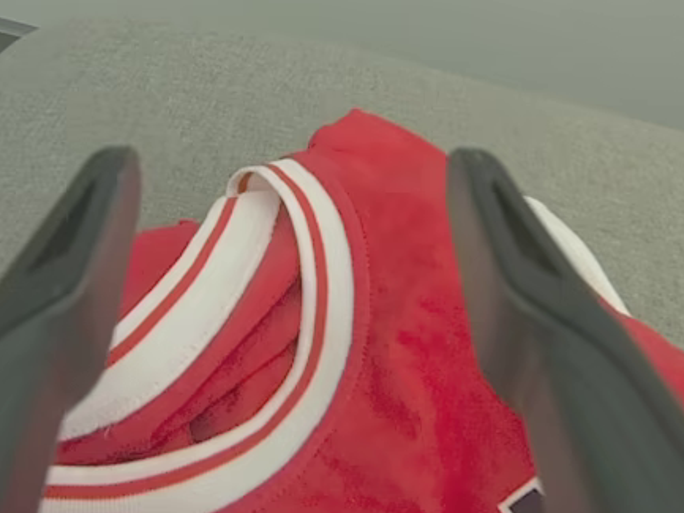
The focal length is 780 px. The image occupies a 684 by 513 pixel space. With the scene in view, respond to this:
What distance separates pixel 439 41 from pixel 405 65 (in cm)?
31.0

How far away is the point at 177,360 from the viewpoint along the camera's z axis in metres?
0.217

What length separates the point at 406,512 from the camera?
202 millimetres

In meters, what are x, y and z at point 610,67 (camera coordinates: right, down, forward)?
(0.250, -0.177, 0.726)

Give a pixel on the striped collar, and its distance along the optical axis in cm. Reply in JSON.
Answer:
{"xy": [190, 510], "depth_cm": 18.6}

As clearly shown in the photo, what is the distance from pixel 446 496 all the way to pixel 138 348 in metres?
0.088

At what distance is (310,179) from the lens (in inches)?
10.17

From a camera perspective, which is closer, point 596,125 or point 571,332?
point 571,332

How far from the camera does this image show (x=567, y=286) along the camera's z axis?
3.33 inches

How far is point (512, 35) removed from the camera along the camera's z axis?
71.2 centimetres

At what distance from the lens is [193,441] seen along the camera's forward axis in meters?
0.219

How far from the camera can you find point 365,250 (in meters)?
0.239

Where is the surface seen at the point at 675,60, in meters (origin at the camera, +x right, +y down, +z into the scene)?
(0.303, -0.179, 0.713)

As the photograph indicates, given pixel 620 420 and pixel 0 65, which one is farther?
pixel 0 65

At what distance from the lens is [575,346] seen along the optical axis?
0.079 meters

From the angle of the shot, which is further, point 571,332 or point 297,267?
point 297,267

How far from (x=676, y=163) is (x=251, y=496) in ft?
1.050

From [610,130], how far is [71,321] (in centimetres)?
40.5
